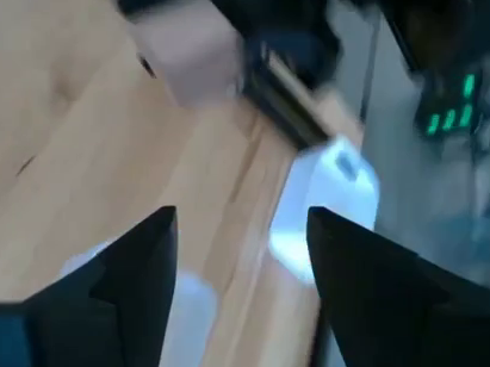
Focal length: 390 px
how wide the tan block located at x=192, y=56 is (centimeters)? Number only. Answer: 3.4
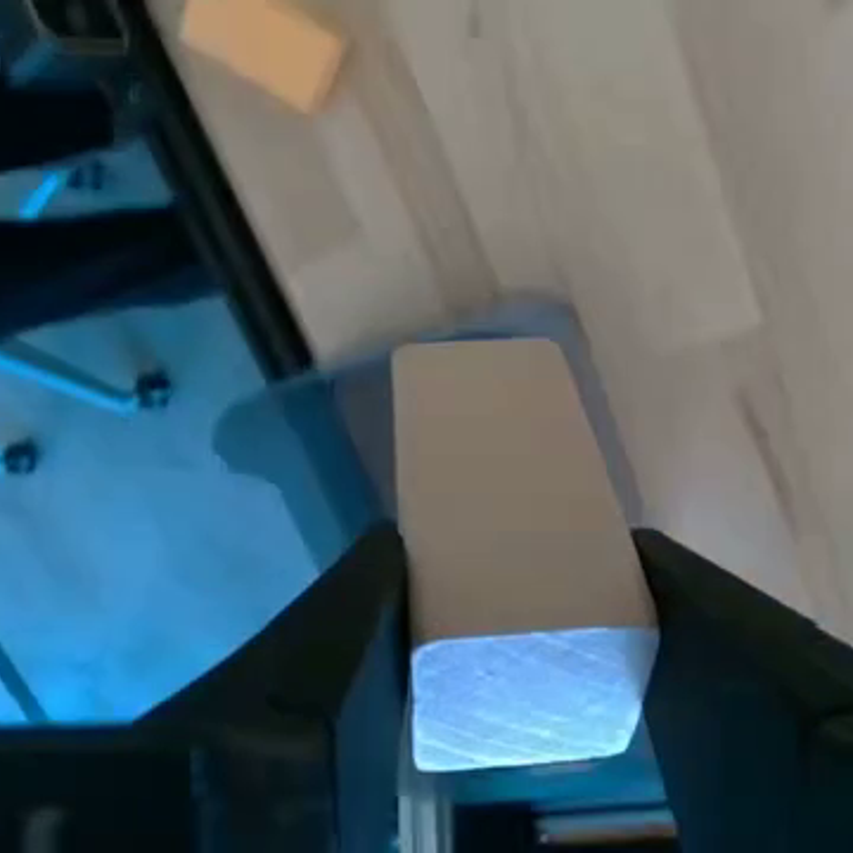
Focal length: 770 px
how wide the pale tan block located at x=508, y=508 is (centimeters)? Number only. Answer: 2.8
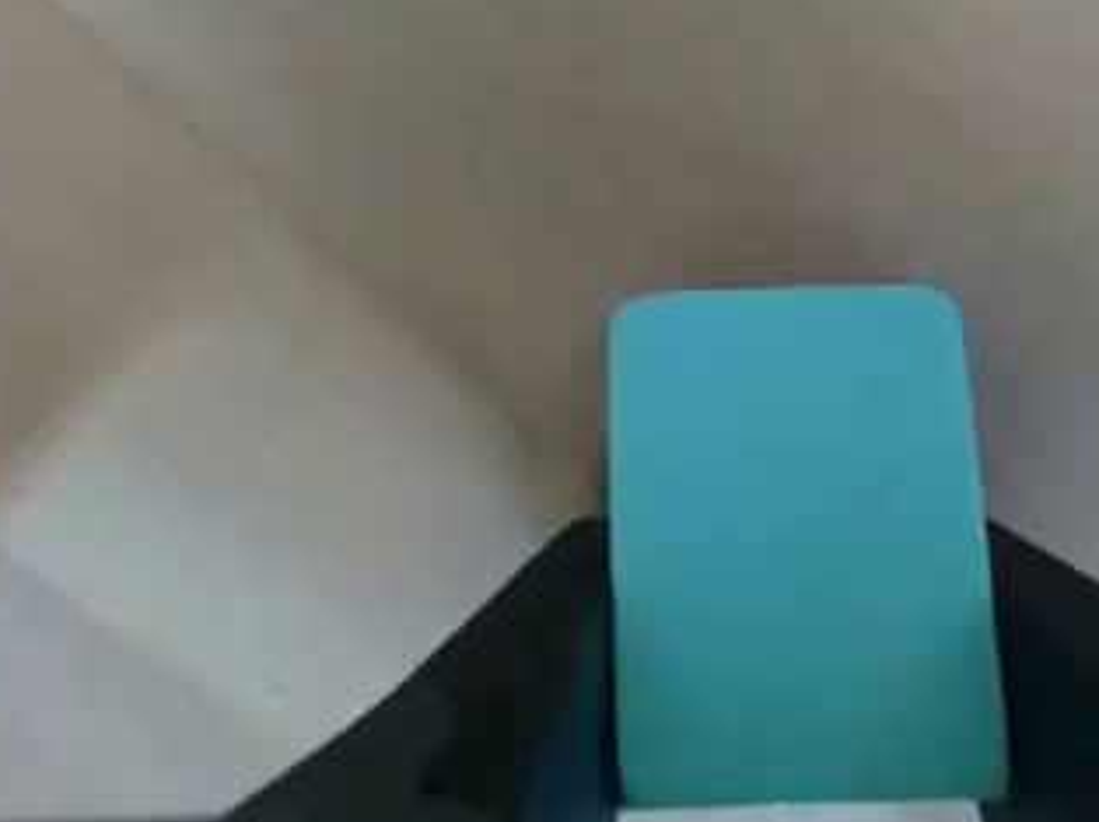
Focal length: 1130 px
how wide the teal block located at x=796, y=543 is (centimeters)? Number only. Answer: 2.9
